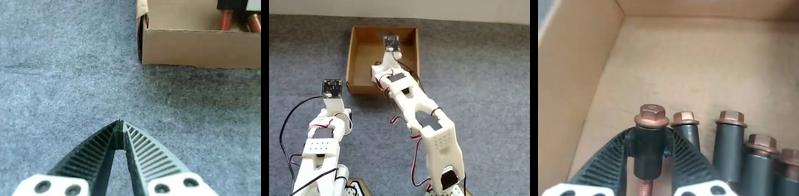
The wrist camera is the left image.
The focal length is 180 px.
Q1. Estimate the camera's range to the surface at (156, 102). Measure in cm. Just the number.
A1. 15.8

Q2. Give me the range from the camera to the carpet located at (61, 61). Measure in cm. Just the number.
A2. 17.2

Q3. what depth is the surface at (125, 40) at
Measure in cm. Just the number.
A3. 17.4

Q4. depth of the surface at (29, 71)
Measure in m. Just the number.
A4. 0.171

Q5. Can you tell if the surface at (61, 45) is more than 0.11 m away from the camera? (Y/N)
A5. Y

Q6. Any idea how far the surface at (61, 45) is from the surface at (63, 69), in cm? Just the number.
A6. 2.5

